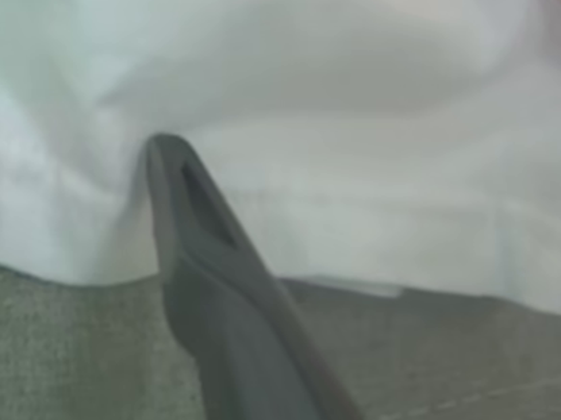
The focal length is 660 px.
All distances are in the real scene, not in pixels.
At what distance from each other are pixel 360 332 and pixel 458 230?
0.093 feet

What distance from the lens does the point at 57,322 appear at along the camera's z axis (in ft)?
0.35

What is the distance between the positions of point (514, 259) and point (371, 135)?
0.04m

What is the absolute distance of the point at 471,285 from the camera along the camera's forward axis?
0.497ft

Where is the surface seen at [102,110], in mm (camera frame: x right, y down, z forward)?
(-28, -16, 103)

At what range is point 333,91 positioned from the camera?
127 millimetres

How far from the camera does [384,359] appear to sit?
144 mm

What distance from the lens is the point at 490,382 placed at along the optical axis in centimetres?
16.0

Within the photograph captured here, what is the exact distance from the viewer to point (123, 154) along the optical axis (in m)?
0.11

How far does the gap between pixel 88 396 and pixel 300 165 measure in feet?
0.19

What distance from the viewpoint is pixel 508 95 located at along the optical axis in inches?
5.82

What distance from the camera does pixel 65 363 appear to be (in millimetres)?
107

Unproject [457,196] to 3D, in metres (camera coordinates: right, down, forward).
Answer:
(0.033, -0.003, 0.148)

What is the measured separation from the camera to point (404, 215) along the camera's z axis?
0.469ft

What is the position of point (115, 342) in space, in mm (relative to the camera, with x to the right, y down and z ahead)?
(-27, 23, 111)
